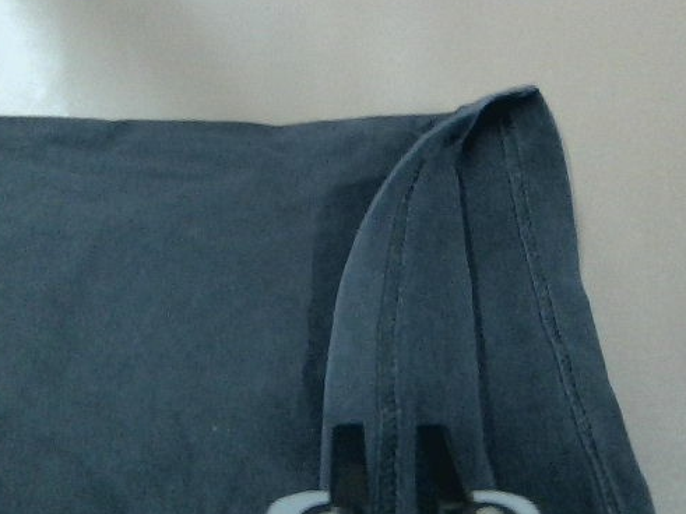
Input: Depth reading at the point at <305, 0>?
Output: 28.8 cm.
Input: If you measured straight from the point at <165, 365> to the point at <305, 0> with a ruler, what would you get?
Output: 17.8 cm.
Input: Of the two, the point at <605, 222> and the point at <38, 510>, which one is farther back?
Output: The point at <605, 222>.
